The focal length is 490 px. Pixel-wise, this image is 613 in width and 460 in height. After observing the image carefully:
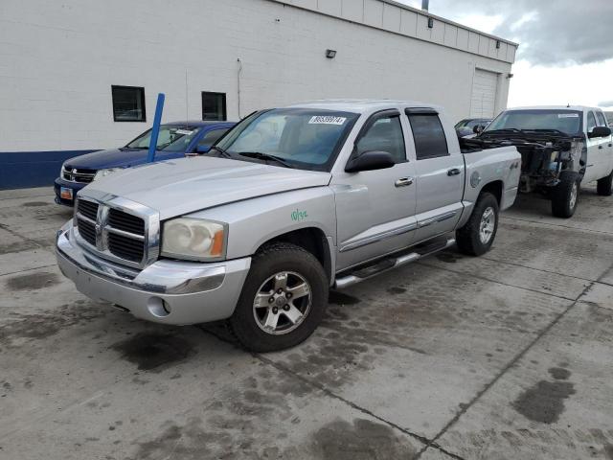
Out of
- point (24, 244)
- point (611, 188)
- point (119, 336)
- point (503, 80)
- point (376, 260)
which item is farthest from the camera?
point (503, 80)

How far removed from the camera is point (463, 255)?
6184 mm

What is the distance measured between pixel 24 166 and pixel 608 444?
11.1m

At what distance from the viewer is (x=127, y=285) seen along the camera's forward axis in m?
3.05

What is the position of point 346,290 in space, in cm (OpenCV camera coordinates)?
(40, 61, 489)

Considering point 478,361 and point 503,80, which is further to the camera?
point 503,80

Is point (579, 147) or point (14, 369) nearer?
point (14, 369)

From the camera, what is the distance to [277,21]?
1388 centimetres

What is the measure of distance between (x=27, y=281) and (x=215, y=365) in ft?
9.11

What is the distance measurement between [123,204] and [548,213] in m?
8.24

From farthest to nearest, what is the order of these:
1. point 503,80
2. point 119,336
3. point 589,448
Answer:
1. point 503,80
2. point 119,336
3. point 589,448

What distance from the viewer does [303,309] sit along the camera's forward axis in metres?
3.64

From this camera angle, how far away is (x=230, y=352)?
359cm

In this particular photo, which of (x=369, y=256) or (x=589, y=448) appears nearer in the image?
(x=589, y=448)

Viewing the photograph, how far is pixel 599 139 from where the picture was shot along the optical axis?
30.6ft

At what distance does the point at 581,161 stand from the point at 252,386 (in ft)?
25.5

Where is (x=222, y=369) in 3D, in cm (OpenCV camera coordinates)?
(-58, 96, 336)

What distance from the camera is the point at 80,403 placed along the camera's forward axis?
295 centimetres

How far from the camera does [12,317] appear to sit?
13.6ft

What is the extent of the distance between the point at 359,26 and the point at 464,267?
518 inches

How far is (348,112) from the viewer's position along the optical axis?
13.9 ft

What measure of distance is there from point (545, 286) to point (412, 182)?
1969mm

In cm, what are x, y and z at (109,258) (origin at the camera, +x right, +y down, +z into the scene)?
(-132, 19, 329)
